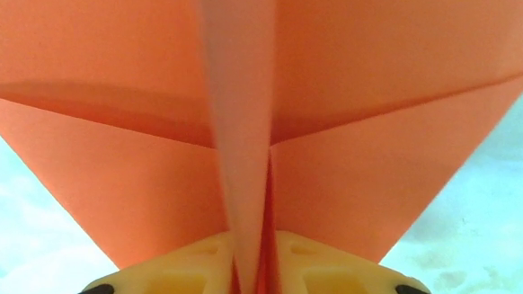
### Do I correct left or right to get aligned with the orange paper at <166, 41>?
Left

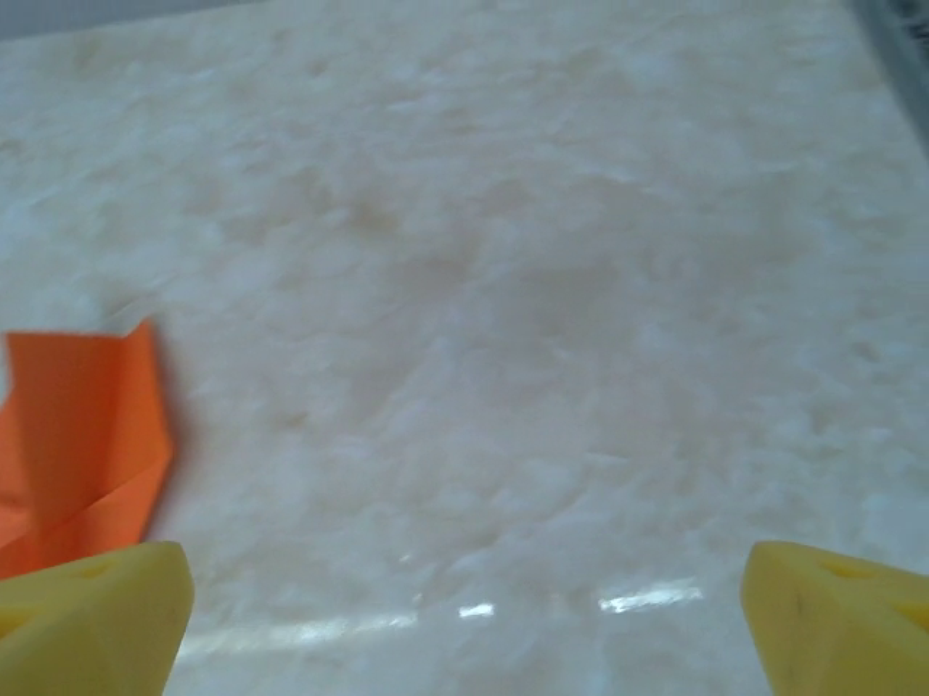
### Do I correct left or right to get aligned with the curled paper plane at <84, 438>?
Left

